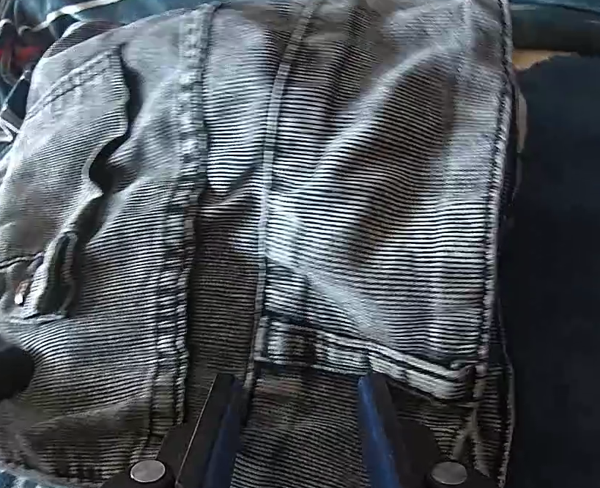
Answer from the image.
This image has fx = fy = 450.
The estimated depth of pixel 333,440 from the camera is 4.2 inches.
The estimated depth of pixel 158,352 from the camera is 5.0 inches.
The estimated depth of pixel 538,138 from the camera is 5.8 inches.
The estimated depth of pixel 326,243 from the camera is 4.5 inches.
The estimated depth of pixel 426,97 from the camera is 4.6 inches.
The estimated depth of pixel 49,213 from the camera is 6.6 inches.
The distance between the lens and pixel 458,62 is 4.6 inches.
